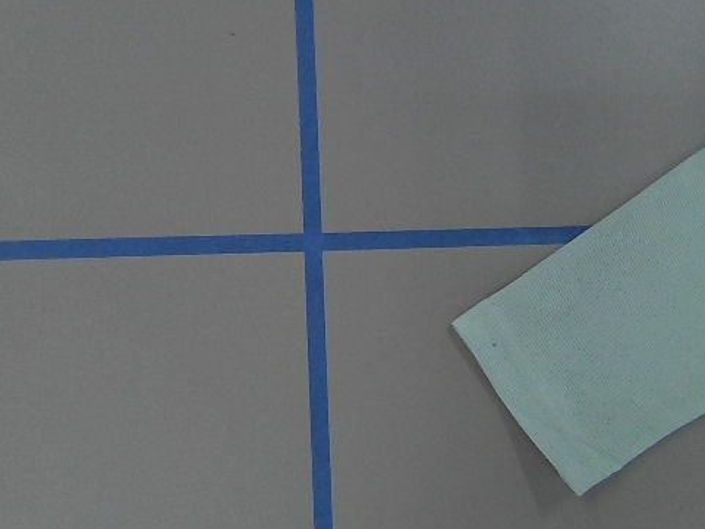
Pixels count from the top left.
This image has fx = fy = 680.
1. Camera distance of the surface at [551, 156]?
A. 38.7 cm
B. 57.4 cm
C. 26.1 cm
A. 38.7 cm
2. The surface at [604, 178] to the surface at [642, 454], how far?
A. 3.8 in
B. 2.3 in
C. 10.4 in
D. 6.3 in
D. 6.3 in
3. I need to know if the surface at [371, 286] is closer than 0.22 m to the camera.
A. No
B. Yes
A. No
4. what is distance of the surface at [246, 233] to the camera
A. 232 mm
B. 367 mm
B. 367 mm
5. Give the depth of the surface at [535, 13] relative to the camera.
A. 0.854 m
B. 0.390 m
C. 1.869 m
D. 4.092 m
B. 0.390 m
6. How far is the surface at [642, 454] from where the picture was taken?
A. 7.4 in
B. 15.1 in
B. 15.1 in
